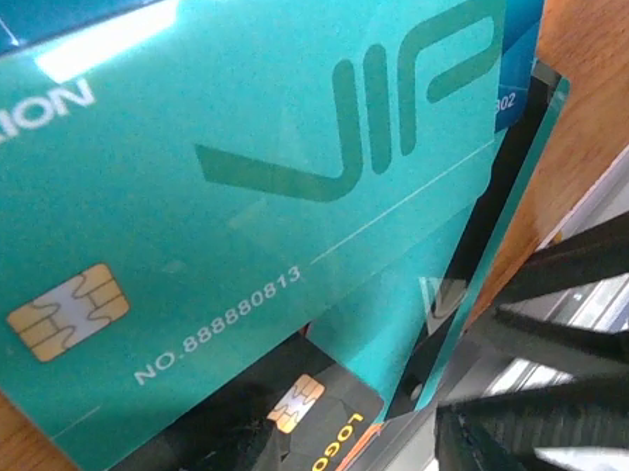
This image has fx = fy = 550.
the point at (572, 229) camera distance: 0.17 m
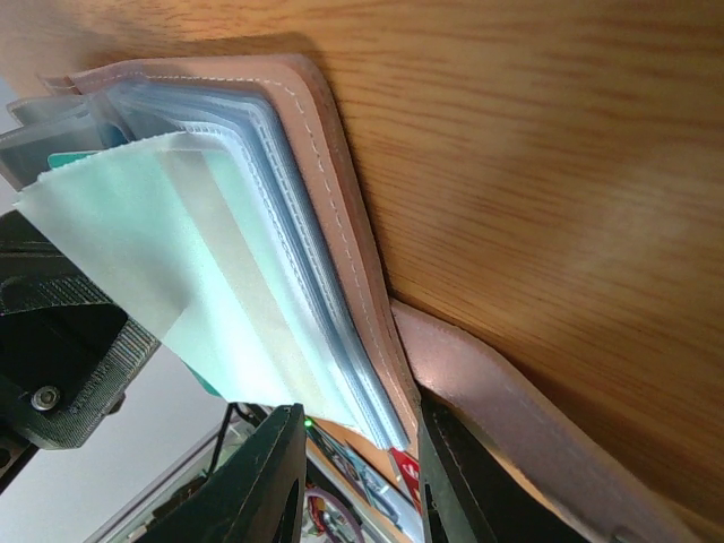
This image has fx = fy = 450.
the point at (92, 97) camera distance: 0.11 m
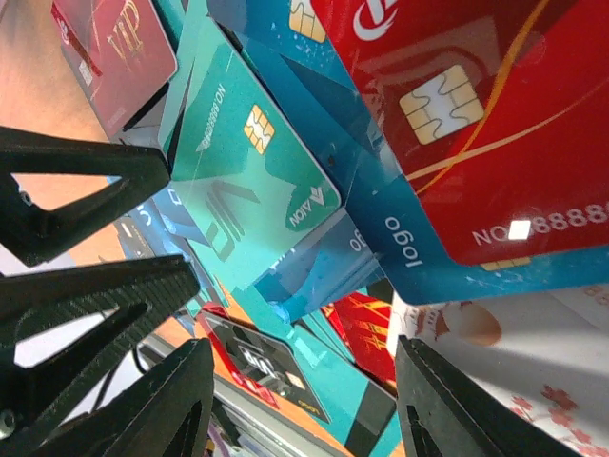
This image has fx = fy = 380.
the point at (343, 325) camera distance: 0.12 m
